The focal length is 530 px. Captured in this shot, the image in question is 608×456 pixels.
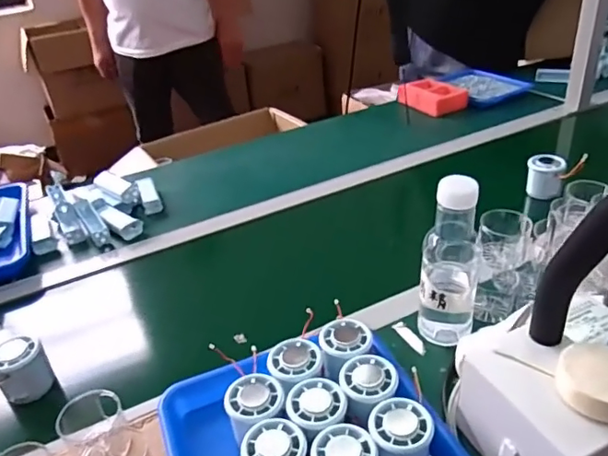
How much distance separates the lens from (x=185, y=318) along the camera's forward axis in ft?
5.230

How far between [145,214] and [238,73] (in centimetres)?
122.8

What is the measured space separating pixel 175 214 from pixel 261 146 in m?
0.340

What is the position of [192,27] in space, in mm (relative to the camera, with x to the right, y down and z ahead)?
(-388, -696, 1845)

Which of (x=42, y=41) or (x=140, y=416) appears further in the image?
(x=42, y=41)

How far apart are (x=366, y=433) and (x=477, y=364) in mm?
117

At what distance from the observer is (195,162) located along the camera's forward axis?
1.171m

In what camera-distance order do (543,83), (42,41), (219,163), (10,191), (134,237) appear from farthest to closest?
(42,41), (543,83), (219,163), (10,191), (134,237)

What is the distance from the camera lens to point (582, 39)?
109.5 centimetres

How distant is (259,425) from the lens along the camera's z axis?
0.485 metres

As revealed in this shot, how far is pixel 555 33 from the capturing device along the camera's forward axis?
1395 millimetres

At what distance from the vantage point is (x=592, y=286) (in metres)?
0.618

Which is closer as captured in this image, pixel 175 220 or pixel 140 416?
pixel 140 416

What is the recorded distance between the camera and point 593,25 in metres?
1.064

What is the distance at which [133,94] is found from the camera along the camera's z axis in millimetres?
1953

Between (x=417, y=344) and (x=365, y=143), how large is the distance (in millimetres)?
660

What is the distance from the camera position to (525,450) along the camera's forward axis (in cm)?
43.8

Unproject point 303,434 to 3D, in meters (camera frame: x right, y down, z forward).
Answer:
(0.000, 0.186, 0.479)

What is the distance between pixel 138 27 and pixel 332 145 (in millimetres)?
985

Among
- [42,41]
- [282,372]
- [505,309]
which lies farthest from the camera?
[42,41]

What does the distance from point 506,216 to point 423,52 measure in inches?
37.95

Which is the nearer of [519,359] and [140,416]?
[519,359]

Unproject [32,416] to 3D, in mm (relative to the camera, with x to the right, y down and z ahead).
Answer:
(-324, 226, 637)
